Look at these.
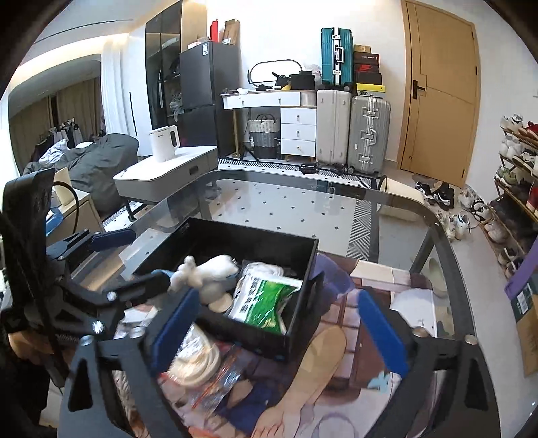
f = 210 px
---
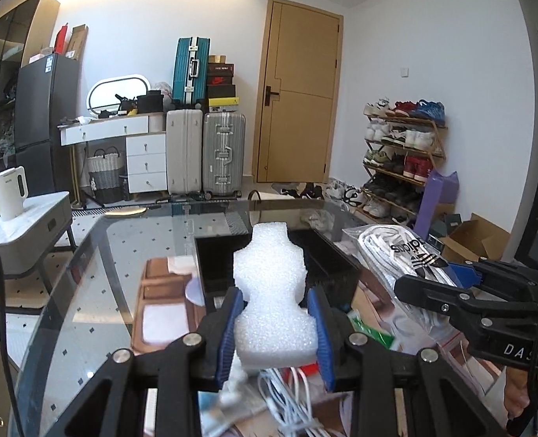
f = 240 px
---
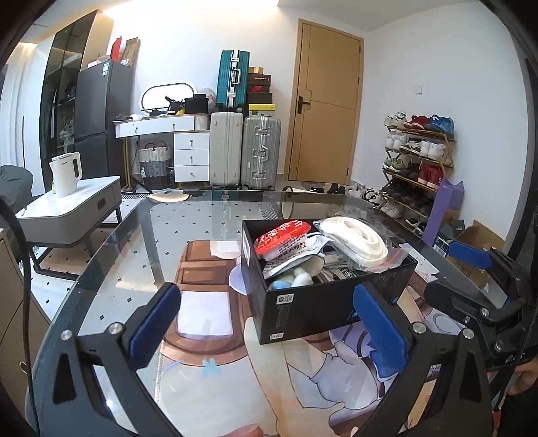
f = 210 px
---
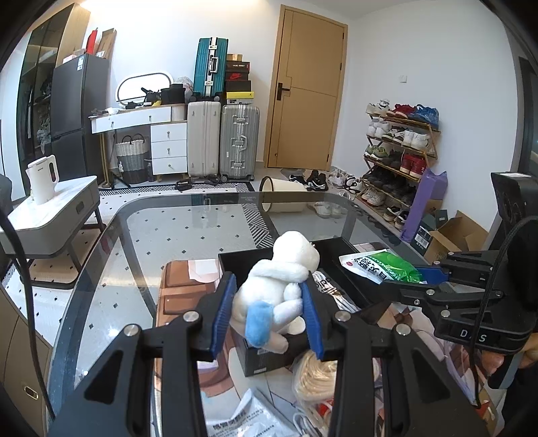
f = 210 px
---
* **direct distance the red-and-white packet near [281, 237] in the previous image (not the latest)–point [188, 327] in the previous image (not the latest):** 130mm
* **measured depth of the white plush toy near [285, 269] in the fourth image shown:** 116mm
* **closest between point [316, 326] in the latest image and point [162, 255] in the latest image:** Point [316, 326] in the latest image
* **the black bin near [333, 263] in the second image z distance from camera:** 307mm
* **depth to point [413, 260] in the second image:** 150mm
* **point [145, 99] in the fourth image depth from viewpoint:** 1420mm
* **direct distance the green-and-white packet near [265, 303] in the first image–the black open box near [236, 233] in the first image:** 100mm
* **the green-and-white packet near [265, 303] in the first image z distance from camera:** 195mm
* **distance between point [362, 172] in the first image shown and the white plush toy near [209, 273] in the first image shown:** 1849mm
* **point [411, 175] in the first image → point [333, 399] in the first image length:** 2307mm
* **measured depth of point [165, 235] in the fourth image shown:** 370mm
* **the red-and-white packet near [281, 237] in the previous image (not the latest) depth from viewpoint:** 192mm
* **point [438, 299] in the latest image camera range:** 100mm
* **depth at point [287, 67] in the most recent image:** 1855mm
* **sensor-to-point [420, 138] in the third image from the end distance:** 1293mm
